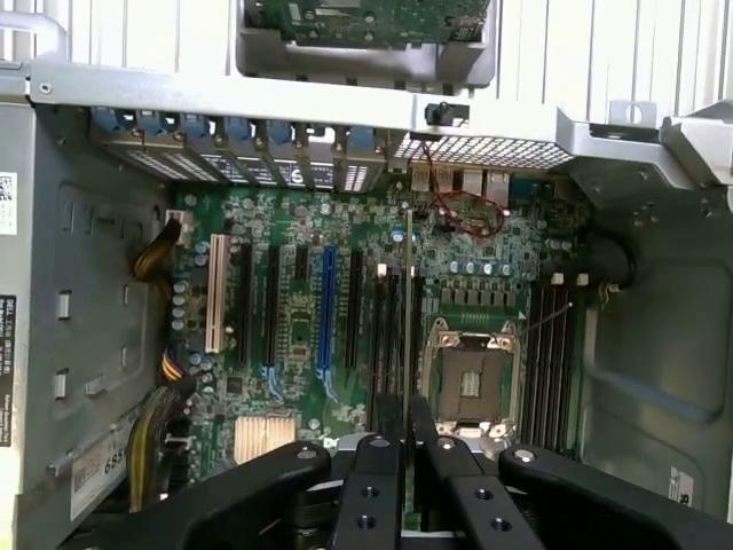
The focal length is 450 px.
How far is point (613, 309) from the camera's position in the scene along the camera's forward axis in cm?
33.6

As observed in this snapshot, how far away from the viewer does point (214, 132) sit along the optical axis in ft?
0.751

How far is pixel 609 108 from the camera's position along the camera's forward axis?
22.1 centimetres

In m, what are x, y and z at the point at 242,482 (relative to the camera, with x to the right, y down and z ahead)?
(-0.025, 0.041, 0.090)

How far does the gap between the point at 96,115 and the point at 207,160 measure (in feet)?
0.204

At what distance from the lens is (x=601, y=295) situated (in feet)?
1.135

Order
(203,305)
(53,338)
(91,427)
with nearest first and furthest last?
(53,338) → (91,427) → (203,305)

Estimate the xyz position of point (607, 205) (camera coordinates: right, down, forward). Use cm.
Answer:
(16.5, -5.1, 30.5)

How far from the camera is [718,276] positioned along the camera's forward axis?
244 mm

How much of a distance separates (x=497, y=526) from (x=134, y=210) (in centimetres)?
28.4

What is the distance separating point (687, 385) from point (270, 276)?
10.96 inches

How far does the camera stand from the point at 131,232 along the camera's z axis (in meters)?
0.286

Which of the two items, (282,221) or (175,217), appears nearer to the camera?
(175,217)

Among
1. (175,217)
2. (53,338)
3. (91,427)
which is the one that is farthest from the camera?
(175,217)

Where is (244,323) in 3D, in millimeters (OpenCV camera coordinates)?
(-90, 32, 334)

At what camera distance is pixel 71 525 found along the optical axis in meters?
0.238

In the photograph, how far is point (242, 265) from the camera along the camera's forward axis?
0.334 m

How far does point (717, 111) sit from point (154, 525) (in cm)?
29.1

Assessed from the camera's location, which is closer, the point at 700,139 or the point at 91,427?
the point at 700,139

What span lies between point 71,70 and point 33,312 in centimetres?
10.3

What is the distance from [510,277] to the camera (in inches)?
14.06

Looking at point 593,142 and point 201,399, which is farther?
point 201,399

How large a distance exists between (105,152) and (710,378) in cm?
35.6
